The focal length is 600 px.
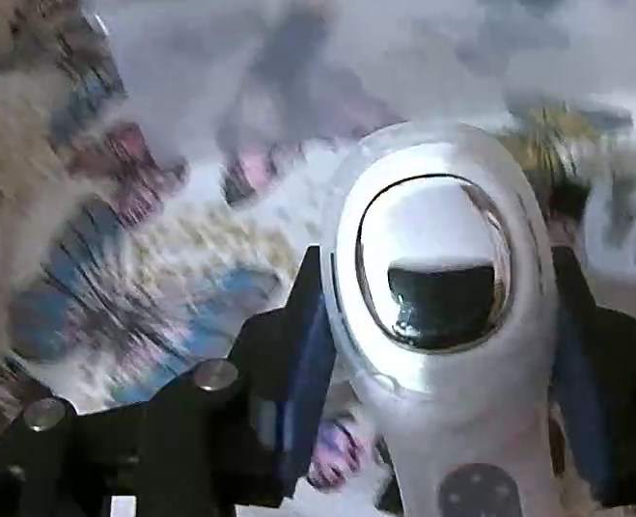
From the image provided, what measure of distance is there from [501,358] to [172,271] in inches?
5.37

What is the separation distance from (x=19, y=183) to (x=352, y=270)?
0.192 metres

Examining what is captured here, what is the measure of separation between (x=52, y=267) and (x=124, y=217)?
3.5cm

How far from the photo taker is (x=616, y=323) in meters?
0.088

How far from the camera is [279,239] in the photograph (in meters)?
0.209

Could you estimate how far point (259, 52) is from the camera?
19.2 centimetres

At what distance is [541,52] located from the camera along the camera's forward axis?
0.208m

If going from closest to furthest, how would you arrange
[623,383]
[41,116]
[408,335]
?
[623,383] < [408,335] < [41,116]

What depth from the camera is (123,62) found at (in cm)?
18.7

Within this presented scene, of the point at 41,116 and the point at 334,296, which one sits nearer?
the point at 334,296

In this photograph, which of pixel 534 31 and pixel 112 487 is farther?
pixel 534 31

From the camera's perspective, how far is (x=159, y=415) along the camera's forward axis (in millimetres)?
80

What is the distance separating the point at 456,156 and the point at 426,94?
5.34 inches

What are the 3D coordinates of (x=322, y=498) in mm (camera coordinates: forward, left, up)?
(158, 1, -68)

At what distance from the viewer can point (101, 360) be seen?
0.188m

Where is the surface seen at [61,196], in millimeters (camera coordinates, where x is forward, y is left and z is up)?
(227, 106, 20)

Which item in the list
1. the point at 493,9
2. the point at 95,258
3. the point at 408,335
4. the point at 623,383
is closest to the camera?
the point at 623,383

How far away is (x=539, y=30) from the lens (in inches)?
7.81

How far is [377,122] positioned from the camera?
0.231m

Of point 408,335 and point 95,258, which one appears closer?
point 408,335

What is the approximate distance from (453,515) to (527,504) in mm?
16

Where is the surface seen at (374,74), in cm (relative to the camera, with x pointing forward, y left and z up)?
(20.8, -2.0, 6.7)

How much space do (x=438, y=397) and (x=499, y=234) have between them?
0.101 feet
